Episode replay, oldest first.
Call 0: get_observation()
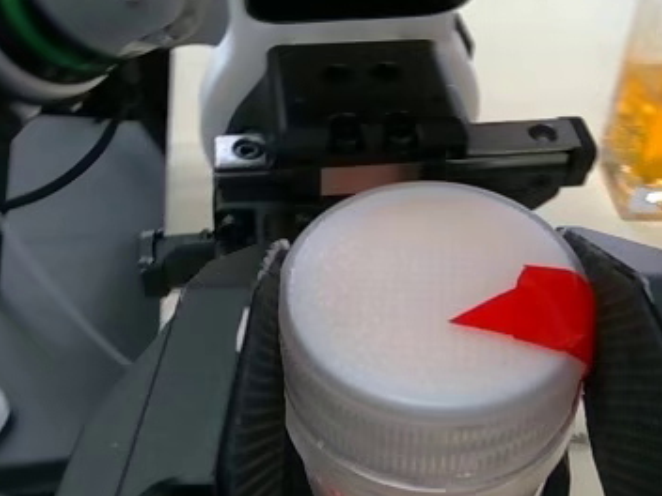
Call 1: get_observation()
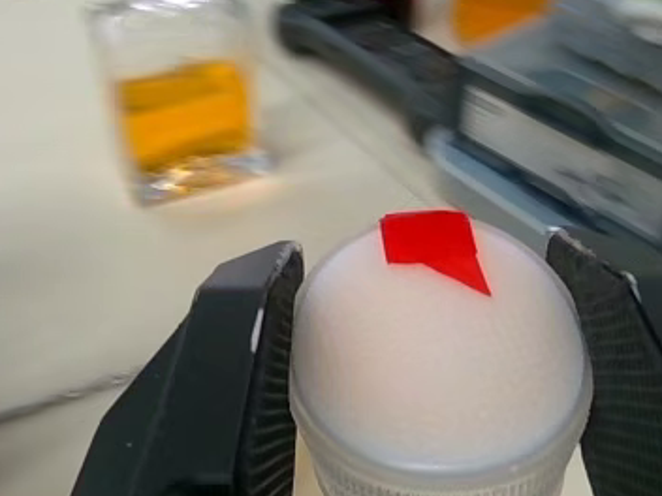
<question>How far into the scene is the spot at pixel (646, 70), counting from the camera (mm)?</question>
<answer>396 millimeters</answer>
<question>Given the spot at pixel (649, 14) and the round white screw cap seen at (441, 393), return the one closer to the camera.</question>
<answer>The round white screw cap seen at (441, 393)</answer>
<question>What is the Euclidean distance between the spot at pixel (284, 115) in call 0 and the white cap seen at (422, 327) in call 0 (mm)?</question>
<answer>63 millimeters</answer>
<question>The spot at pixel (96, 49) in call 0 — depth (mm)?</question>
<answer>244 millimeters</answer>
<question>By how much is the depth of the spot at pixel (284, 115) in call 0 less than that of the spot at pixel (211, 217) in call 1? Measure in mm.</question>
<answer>328 millimeters</answer>
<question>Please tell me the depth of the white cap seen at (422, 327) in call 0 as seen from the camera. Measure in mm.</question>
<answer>84 millimeters</answer>
